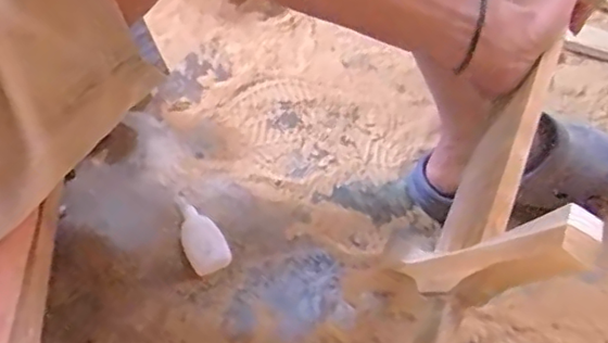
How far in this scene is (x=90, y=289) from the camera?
2.106ft

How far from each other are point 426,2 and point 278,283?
14.10 inches

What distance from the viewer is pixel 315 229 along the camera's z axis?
69.9 cm

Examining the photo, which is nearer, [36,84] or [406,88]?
[36,84]

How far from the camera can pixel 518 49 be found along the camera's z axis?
0.442 metres

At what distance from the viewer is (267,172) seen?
0.738 meters

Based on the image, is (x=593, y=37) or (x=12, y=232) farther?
(x=593, y=37)

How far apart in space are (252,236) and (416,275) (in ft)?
0.894

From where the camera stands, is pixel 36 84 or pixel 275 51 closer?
pixel 36 84

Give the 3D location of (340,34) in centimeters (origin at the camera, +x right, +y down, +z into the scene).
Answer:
(5.1, -19.4, 86.6)

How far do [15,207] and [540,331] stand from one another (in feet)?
1.684

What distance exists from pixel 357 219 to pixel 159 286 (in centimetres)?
23.3

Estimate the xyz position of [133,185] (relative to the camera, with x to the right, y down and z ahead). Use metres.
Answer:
(-0.200, 0.016, 0.717)

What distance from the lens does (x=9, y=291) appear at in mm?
435

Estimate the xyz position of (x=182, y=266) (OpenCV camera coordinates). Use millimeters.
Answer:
(-131, 103, 666)

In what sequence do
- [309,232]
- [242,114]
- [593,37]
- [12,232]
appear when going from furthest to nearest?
1. [593,37]
2. [242,114]
3. [309,232]
4. [12,232]

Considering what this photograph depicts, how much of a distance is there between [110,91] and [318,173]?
329mm

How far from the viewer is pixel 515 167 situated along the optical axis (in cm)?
40.5

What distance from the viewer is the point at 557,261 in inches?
12.82

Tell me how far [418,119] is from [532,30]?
360 mm

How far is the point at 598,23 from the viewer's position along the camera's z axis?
3.039ft

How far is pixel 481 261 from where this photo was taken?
37.7 centimetres

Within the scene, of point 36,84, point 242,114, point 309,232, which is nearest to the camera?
point 36,84
